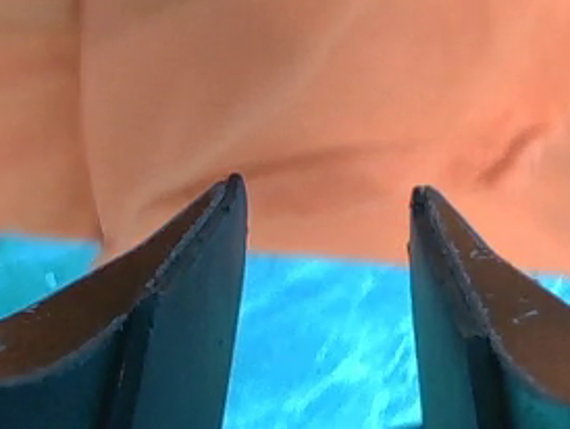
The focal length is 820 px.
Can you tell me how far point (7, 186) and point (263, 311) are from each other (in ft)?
0.362

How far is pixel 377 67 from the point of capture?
243 mm

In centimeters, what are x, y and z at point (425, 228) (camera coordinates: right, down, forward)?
(2.1, 0.2, 12.3)

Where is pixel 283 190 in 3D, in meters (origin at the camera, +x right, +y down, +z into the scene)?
(0.000, -0.008, 0.263)

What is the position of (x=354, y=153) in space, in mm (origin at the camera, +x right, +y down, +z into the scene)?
(23, -20, 264)

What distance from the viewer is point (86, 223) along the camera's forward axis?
0.783 ft

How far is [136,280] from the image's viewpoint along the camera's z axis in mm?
101

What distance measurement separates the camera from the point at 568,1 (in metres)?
0.240

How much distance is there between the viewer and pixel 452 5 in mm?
234

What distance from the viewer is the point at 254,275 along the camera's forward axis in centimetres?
28.4

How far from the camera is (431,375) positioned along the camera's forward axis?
0.365 feet

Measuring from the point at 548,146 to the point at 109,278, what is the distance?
238mm

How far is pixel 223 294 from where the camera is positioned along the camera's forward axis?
0.128 meters

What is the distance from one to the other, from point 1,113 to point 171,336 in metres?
0.128

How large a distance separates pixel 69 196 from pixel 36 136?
0.076ft

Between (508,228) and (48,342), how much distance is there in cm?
27.2

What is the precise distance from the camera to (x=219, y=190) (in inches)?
5.59

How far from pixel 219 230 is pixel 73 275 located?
137mm
